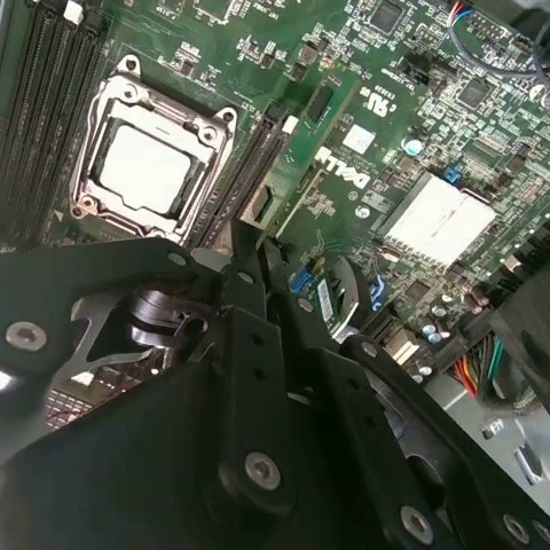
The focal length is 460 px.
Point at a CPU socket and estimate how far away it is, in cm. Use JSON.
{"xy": [152, 159], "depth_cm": 25.0}
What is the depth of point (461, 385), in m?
0.293
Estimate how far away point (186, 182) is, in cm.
25.7
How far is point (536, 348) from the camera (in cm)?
22.3
